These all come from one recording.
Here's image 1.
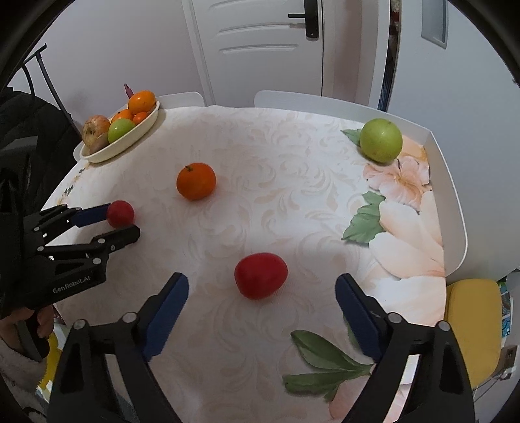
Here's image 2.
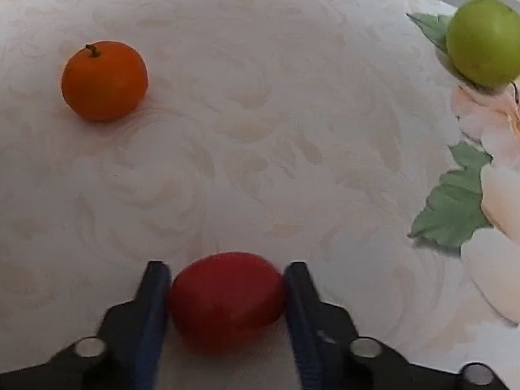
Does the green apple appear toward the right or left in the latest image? right
